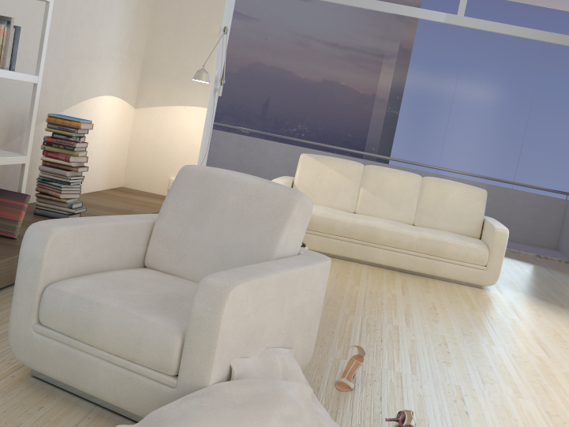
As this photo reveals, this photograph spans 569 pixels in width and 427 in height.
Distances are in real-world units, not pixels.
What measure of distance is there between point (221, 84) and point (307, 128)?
26.9 ft

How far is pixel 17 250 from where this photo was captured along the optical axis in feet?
12.6

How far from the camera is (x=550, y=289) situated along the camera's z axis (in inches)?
266

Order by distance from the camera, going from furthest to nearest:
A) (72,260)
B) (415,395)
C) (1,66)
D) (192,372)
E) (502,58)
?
(502,58), (1,66), (415,395), (72,260), (192,372)

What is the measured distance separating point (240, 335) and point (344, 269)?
3502 mm

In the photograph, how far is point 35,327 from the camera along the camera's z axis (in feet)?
8.64

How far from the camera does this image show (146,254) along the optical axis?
3089 mm

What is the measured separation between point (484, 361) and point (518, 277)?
3.43 metres

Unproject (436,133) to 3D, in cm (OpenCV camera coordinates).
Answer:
(199, -105, 908)

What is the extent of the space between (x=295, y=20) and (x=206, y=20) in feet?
26.1

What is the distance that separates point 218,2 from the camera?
671 centimetres

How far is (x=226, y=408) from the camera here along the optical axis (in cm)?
221

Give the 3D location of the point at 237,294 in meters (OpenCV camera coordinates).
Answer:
(-0.15, 0.27, 2.31)

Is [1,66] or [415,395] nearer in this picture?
[415,395]

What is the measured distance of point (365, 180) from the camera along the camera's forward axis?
22.2 ft

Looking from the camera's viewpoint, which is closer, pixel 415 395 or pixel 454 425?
pixel 454 425

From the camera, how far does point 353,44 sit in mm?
15240

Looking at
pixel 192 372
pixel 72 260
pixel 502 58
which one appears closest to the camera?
pixel 192 372

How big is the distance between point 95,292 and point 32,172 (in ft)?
9.59

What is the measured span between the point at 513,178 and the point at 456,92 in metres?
1.35

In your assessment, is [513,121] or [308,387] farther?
[513,121]

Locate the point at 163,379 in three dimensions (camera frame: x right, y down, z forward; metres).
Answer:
(-0.40, 0.55, 2.37)

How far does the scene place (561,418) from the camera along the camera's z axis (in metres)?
3.24
